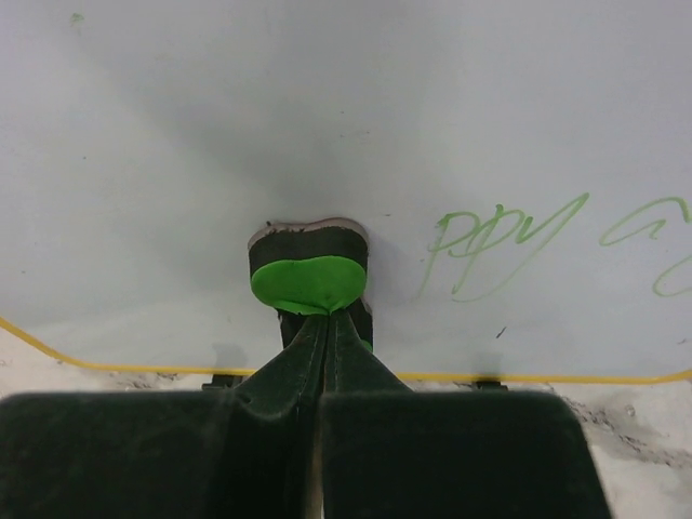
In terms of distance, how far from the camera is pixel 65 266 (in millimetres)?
170

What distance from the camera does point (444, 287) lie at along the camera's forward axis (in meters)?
0.16

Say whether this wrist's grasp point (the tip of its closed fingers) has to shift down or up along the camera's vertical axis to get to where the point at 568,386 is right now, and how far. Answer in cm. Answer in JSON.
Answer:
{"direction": "down", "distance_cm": 5.2}

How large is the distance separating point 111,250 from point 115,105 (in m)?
0.07

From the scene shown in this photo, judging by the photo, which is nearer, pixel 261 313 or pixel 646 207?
pixel 646 207

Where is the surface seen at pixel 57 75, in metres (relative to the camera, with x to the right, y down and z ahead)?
(-0.071, -0.046, 0.102)

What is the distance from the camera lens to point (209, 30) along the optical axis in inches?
3.63

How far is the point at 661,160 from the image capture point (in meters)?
0.11

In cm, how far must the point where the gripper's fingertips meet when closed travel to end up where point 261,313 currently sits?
4.6

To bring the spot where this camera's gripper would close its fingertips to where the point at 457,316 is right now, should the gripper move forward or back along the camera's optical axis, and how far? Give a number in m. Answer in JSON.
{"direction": "forward", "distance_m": 0.032}

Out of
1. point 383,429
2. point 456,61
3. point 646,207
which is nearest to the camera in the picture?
point 383,429

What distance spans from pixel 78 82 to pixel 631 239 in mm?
167

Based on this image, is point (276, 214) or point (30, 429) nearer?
point (30, 429)

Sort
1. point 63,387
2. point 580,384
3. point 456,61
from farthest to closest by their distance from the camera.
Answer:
1. point 63,387
2. point 580,384
3. point 456,61

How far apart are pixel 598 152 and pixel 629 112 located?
1.2cm

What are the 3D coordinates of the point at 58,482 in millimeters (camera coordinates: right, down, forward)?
(-21, 16, 30)

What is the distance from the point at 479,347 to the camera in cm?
20.4

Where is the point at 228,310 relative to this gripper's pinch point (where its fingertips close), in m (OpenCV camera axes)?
(-0.046, 0.002, 0.036)

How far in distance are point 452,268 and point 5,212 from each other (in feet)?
0.52

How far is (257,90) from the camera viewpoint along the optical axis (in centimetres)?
10.4

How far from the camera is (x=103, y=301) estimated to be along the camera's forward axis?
0.626 feet

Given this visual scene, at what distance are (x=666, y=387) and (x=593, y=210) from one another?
17.4cm

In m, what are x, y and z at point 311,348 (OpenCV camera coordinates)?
(-0.009, 0.021, 0.105)

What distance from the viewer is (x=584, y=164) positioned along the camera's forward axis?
11.5 centimetres

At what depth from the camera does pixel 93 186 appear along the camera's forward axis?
13.3 centimetres

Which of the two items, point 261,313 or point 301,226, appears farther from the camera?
point 261,313

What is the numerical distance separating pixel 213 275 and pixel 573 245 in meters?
0.13
